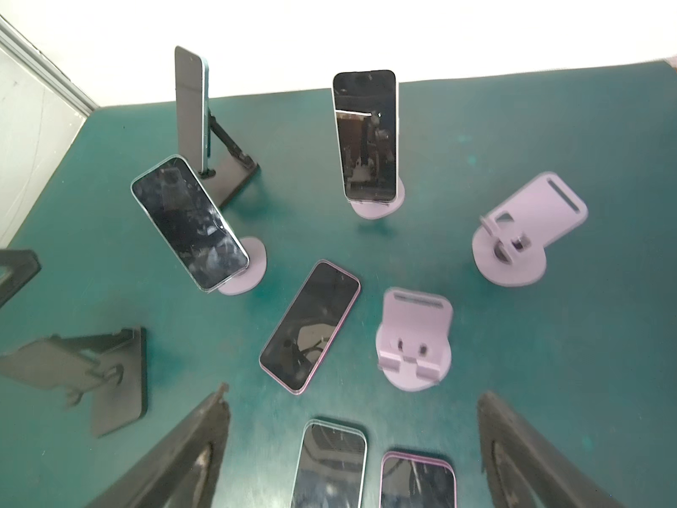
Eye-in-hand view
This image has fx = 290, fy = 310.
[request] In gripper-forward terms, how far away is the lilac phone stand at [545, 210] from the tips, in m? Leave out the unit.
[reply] 0.208
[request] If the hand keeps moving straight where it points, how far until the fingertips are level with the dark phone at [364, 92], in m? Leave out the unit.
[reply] 0.273
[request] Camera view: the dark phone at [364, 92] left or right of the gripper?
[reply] right
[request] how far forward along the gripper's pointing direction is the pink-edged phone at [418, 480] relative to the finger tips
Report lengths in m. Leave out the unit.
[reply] 0.092
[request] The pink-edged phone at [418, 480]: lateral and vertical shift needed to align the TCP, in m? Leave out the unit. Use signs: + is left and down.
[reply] [-0.068, +0.236]
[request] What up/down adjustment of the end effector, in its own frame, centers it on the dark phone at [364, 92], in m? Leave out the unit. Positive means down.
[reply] -0.086
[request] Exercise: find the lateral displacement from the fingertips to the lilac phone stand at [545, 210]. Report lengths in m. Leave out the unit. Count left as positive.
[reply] -0.197
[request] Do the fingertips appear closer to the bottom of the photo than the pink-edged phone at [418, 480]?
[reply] no
